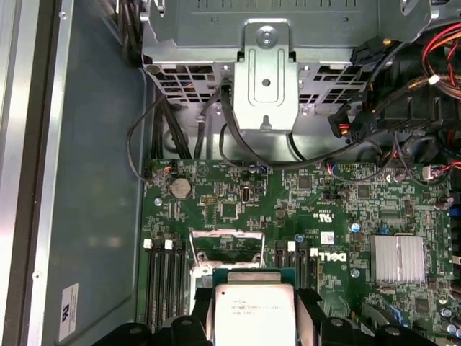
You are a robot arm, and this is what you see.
The ribbed silver heatsink at (398, 258): how wide? Reply in plain English.
Answer:
Best guess: 1.9 inches.
How far off is the metal drive cage at (267, 79) from the ribbed silver heatsink at (398, 258)? Reply in plain English.
Answer:
Straight line: 8.0 inches.
How far is the ribbed silver heatsink at (398, 258) from where the picture was taken? Reply in plain English.
Answer:
Looks like 10.4 inches.
Estimate the distance between the camera and the raised silver cpu cover at (227, 234). Reply in plain English.
Answer:
I'd say 11.1 inches.
